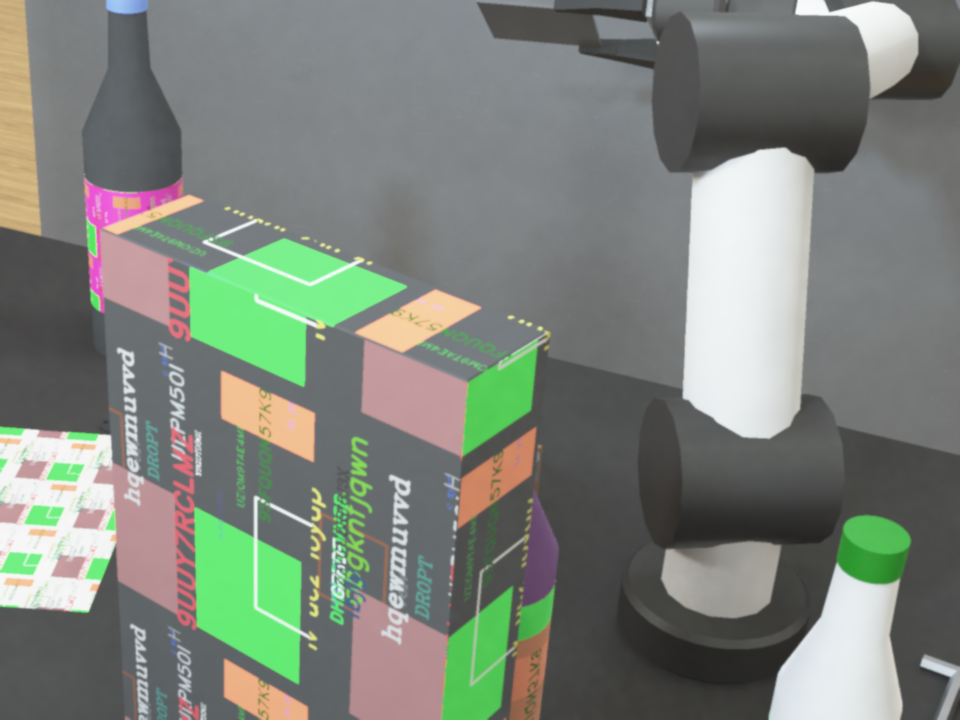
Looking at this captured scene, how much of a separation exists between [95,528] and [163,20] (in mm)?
833

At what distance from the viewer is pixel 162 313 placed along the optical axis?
689 mm

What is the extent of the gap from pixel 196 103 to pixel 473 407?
1.22 metres

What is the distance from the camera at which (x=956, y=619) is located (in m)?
1.02

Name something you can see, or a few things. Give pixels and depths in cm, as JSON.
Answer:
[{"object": "tile", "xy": [538, 23], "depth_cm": 135.2}]

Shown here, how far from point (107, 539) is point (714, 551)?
0.41 m

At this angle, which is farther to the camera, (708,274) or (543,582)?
(708,274)

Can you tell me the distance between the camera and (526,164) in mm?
1625

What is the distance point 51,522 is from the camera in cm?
104.6

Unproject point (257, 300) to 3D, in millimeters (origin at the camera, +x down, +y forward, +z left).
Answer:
(-25, 648, 95)

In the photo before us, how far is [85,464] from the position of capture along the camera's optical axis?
1.11 meters

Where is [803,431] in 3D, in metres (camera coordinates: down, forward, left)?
(0.043, 0.908, -0.193)

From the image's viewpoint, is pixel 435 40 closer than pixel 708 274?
No

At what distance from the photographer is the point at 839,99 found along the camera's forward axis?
2.817ft

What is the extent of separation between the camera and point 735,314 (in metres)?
0.89

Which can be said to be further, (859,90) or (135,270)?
(859,90)

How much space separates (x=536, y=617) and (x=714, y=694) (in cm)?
17.5

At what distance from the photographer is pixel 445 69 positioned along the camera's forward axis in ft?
5.28
